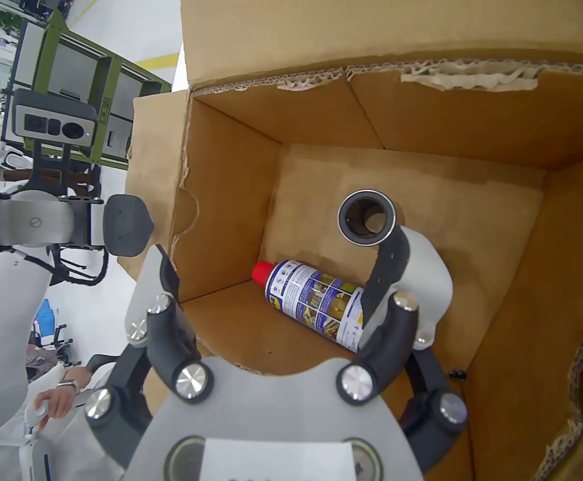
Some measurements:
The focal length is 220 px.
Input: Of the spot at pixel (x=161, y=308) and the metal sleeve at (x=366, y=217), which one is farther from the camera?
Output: the metal sleeve at (x=366, y=217)
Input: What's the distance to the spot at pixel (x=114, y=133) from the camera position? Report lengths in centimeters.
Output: approx. 132.6 centimeters
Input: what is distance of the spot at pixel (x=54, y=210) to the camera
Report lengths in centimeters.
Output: approx. 18.1 centimeters
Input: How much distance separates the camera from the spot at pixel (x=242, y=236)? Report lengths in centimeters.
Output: approx. 29.7 centimeters
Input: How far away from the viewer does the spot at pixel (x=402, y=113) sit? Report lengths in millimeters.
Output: approx. 144 millimeters
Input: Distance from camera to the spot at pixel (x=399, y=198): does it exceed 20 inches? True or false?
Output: false
